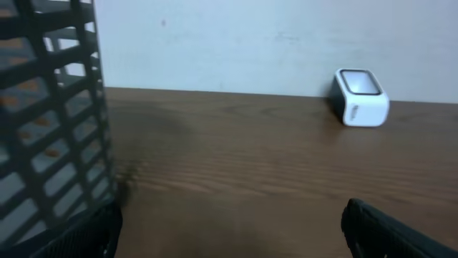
<question>How much do the fingers need to go left or right to get in line with the small box seen at [360, 100] in cm?</question>
<answer>It comes to 24.9cm to the right.</answer>
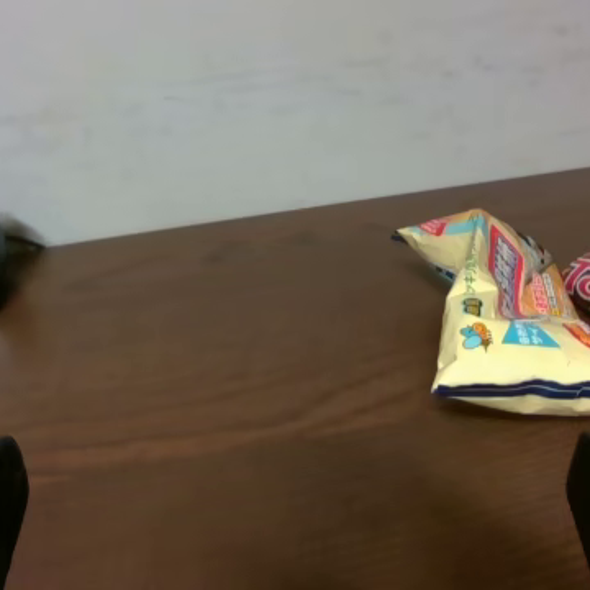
<question>How much do the fingers need to go left or right to get in line with the yellow pack seen at [526, 361] in cm?</question>
<answer>It comes to 12.3cm to the right.</answer>
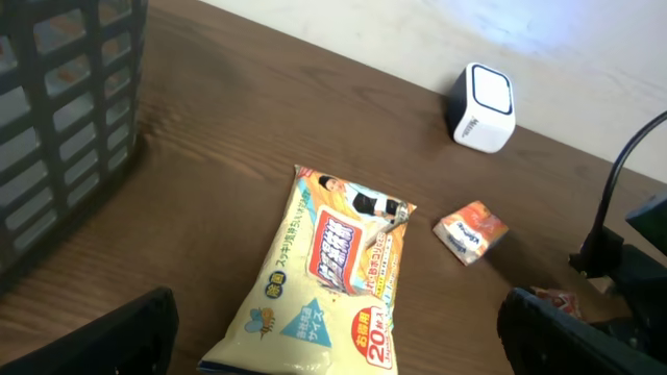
<question>How much do the fingers need to go left or right to get in line with the small box seen at [471, 229] in cm?</question>
<answer>It comes to 14.6cm to the right.</answer>
